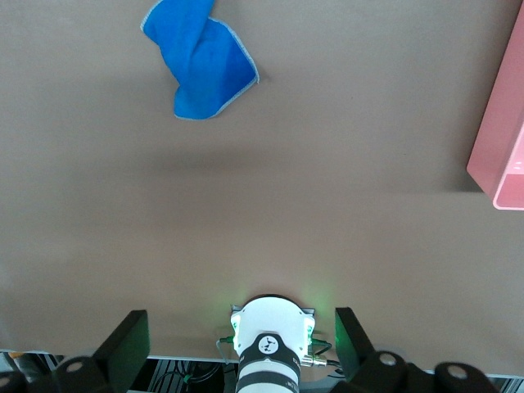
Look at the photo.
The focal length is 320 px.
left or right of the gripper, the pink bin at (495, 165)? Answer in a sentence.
To grasp the pink bin at (495, 165), the jaws have to slide right.
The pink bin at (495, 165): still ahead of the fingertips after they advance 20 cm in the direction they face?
Yes.
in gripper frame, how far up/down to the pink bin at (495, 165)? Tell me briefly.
Go 7.2 cm up.
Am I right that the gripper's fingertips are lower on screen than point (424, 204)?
Yes.
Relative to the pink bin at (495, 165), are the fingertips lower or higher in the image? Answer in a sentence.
In the image, the fingertips appear lower than the pink bin at (495, 165).
